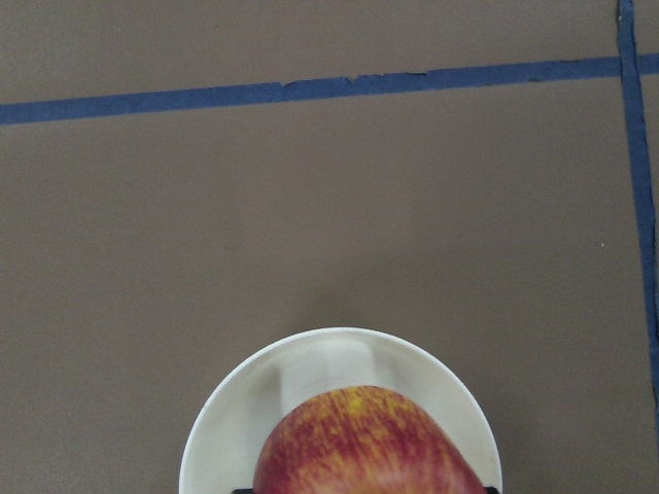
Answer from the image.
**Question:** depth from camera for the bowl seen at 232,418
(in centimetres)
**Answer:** 21.2

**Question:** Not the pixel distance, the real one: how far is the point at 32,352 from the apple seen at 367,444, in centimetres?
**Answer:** 17.3

